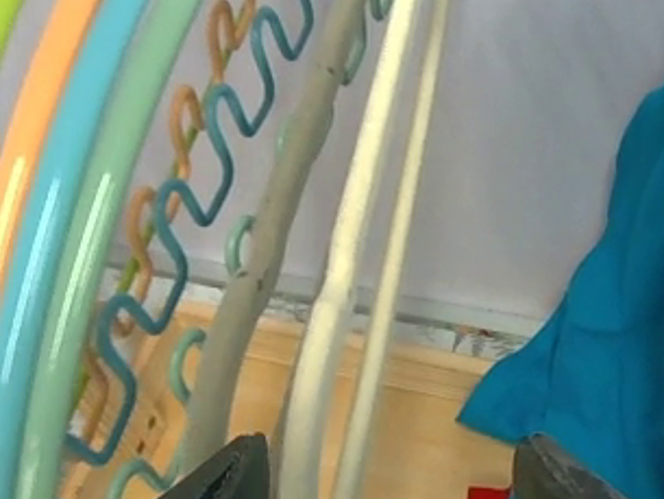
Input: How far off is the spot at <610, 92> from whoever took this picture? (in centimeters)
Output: The camera is 55.6 cm from the spot at <610, 92>.
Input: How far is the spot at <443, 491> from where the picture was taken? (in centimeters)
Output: About 64.1 cm.
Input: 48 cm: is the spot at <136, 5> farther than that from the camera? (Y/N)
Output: N.
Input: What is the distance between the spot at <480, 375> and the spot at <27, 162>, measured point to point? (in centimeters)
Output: Roughly 50.0 cm.
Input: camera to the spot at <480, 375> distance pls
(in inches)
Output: It's about 26.1 in away.
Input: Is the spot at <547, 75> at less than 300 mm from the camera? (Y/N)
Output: N.
